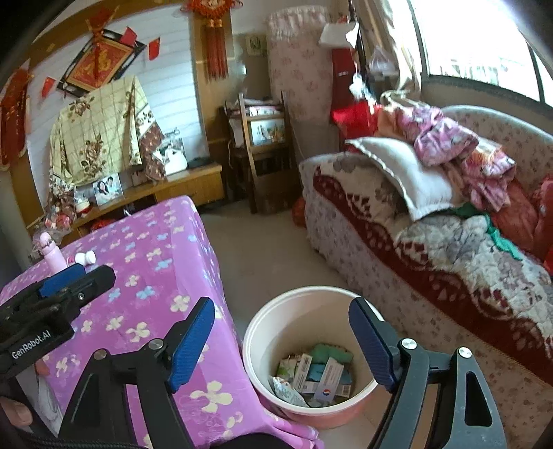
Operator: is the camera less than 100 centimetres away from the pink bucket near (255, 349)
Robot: yes
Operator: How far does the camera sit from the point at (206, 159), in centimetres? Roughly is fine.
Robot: about 164 centimetres
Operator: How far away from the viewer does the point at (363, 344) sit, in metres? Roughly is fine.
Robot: about 0.09 metres
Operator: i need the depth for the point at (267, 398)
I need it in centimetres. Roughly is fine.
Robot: about 26 centimetres
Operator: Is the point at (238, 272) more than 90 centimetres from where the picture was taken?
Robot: yes
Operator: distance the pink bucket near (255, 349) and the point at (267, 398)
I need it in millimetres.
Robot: about 129 millimetres
